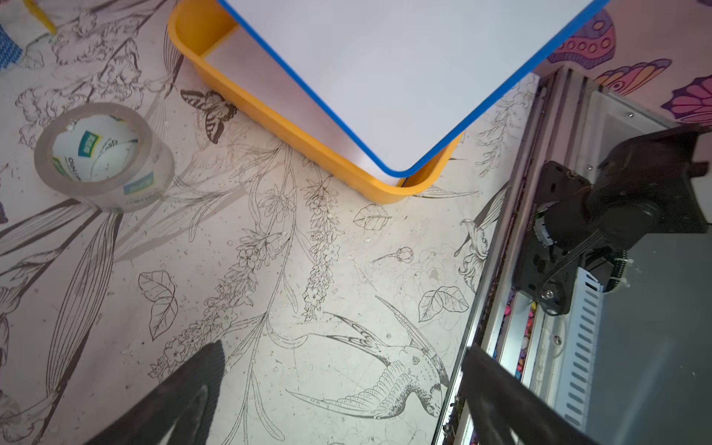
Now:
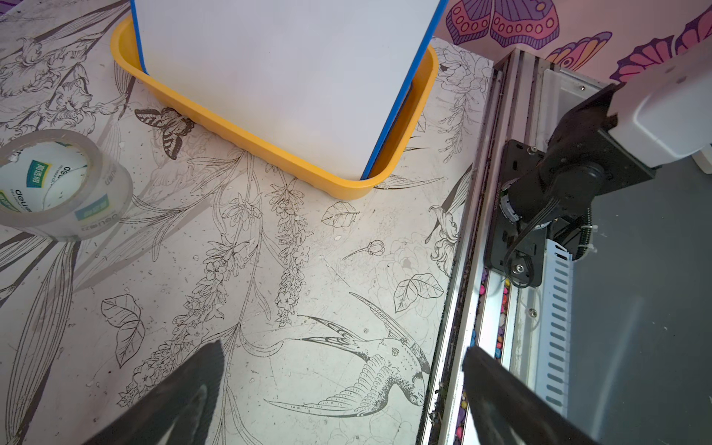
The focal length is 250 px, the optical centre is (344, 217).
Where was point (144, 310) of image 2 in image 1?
[178, 288]
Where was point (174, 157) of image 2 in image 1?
[215, 141]
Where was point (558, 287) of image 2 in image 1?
[586, 317]
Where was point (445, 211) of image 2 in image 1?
[477, 227]
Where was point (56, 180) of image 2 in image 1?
[103, 151]
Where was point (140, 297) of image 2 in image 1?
[175, 275]
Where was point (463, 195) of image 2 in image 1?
[497, 212]
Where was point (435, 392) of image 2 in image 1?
[451, 405]
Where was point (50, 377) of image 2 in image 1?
[88, 341]
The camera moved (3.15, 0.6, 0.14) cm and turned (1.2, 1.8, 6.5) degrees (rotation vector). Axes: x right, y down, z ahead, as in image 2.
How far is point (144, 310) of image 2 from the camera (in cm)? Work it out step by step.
Match in image 1: (178, 288)
Lens distortion: small
Corrected for the turn = (178, 288) rotated by (-1.2, -1.8, -6.5) degrees = (175, 315)
Disparity in x = 175 - 144 = 31 px
Pixels from centre = 175 - 344 = -169 px
Depth = (focal length * move right - pixels from centre * move ahead) / disparity = (250 * 3.15 - (-169) * 0.14) / 31 = (787.5 - (-23.66)) / 31 = 811.16 / 31 = 26.2 cm
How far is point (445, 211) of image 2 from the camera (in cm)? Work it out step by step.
Match in image 1: (477, 227)
Lens distortion: small
Corrected for the turn = (477, 227) rotated by (-1.2, -1.8, -6.5) degrees = (468, 218)
Disparity in x = 468 - 445 = 23 px
Pixels from centre = 468 - 344 = 124 px
Depth = (focal length * move right - pixels from centre * move ahead) / disparity = (250 * 3.15 - 124 * 0.14) / 23 = (787.5 - 17.36) / 23 = 770.14 / 23 = 33.5 cm
